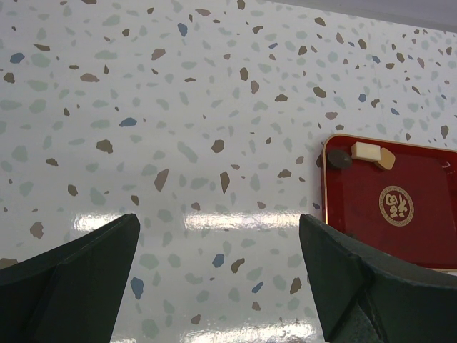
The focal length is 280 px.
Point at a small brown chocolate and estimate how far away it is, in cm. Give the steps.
Pixel: (338, 160)
Opposite edges: (339, 149), (339, 168)
Size in the image = 168 - 149 = 19 px
Physical size ~ 2.5 cm
Depth = focal length * physical size / size in the image = 280 * 2.5 / 19 = 36.8 cm
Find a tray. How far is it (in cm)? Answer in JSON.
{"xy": [418, 232], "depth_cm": 37.4}
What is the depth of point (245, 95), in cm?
37.2
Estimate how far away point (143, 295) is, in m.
0.285
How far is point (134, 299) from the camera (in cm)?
28.3
